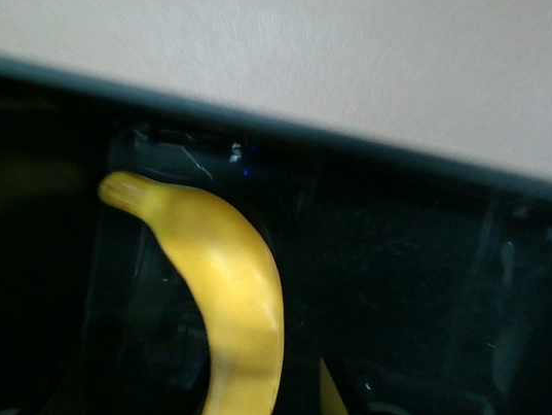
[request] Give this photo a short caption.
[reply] Yellow banana against a dark, glossy background
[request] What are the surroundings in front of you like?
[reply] There is a dark, glossy area with faint streaks and reflections, bordered at the top by a pale, plain surface.
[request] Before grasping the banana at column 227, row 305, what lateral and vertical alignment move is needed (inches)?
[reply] 0.4 inches to the right, 1.0 inches up
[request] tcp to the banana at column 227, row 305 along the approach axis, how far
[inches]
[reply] 0.2 inches
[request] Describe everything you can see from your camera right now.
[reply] A curved yellow banana, possibly a toy one, stands out against a dark, shiny area with some scuffs and reflections. A plain pale surface with a dark edge slants across the top of the view. A small sliver of something yellow also shows at the bottom edge.
